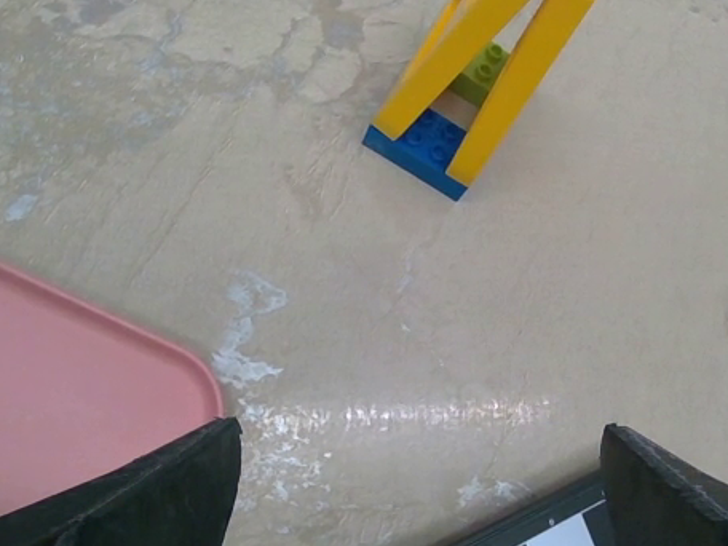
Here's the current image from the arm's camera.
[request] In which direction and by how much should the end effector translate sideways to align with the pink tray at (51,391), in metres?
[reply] left by 0.172
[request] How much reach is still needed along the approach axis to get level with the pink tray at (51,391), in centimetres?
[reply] 8.6
